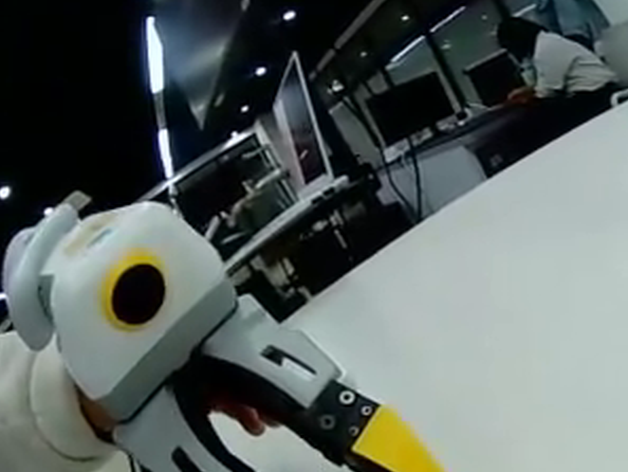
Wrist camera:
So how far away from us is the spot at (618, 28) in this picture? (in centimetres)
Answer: 164.3 centimetres
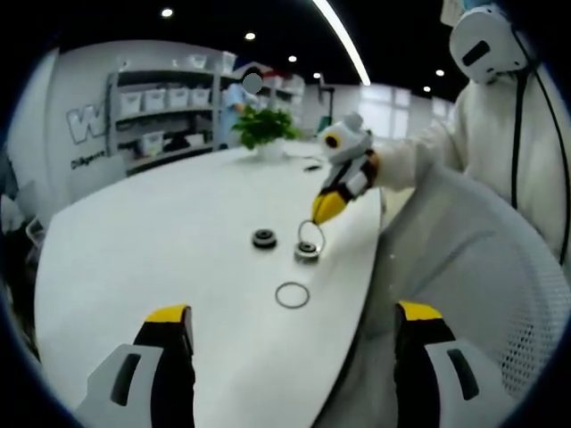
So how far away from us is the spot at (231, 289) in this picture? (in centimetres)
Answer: 23.5 centimetres
